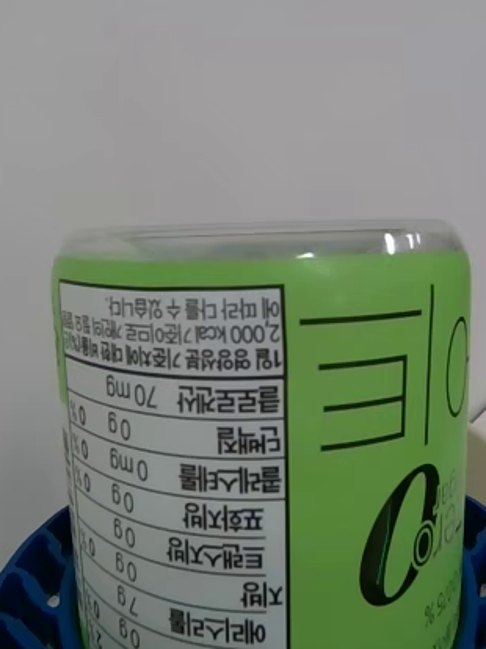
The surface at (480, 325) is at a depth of 58.3 cm.
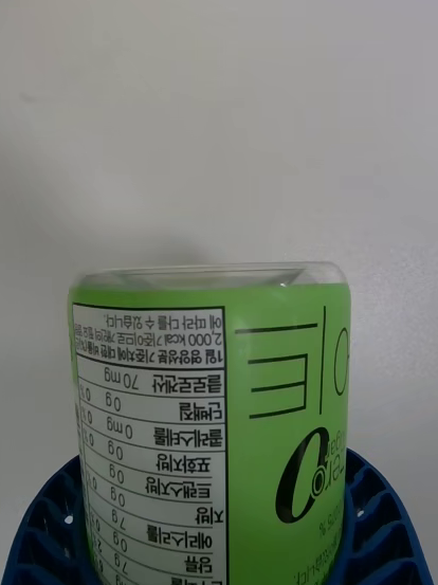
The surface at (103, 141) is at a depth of 18.0 cm.
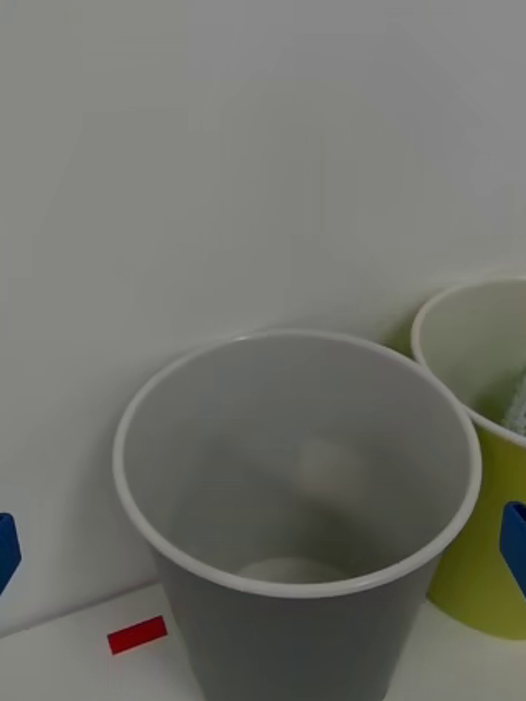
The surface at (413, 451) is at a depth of 43.0 cm.
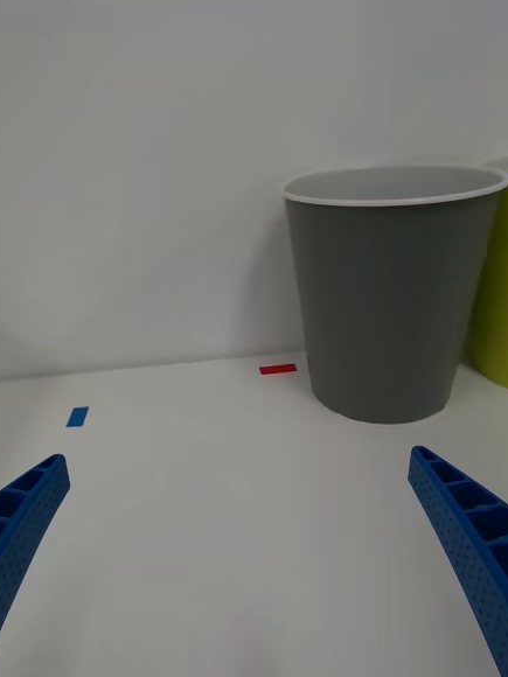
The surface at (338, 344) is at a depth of 45.3 cm.
